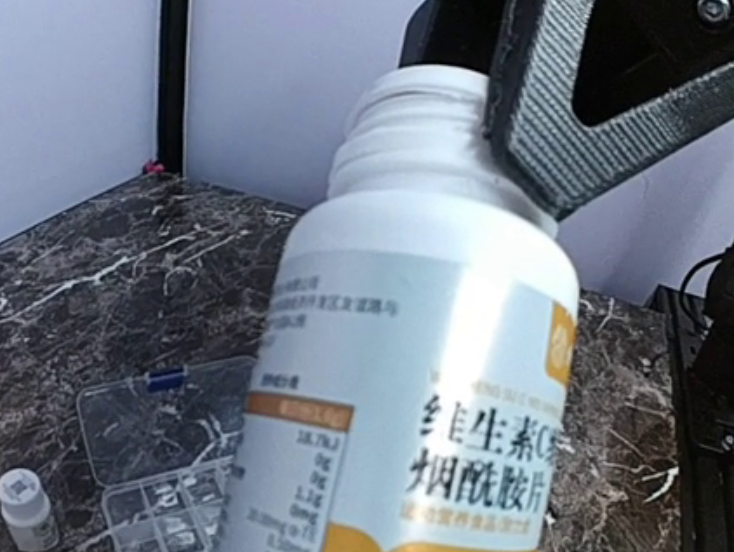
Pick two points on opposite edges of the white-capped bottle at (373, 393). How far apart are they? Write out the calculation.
Actual span ≈ 4.3 cm
Edge pixels: (256, 367), (556, 434)
Span in the image = √((556 − 256)² + (434 − 367)²) = 307 px
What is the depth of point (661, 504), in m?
0.369
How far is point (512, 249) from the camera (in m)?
0.076
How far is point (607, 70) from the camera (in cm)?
13.5
